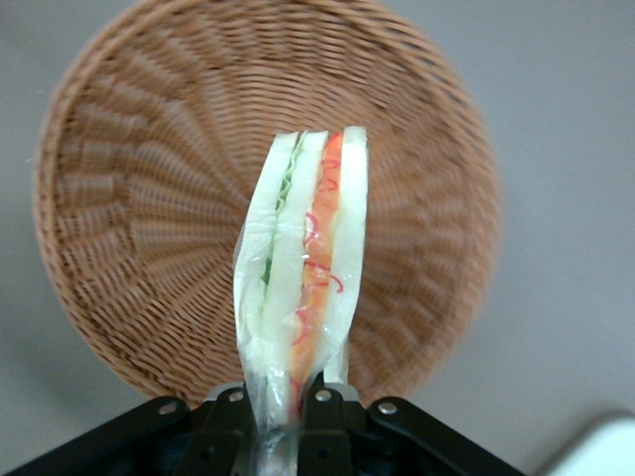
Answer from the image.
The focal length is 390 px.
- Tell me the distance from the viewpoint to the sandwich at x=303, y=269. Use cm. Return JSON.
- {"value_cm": 14.0}
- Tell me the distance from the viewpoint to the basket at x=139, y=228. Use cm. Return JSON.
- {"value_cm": 29.1}
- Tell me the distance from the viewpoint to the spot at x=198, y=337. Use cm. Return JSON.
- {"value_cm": 30.3}
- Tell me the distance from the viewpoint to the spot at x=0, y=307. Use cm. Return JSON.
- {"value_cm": 32.6}
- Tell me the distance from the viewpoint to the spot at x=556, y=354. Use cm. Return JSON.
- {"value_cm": 30.5}
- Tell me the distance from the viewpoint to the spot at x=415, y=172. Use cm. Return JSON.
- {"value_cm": 26.5}
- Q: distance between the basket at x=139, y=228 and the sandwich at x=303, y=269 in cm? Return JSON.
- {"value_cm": 20.1}
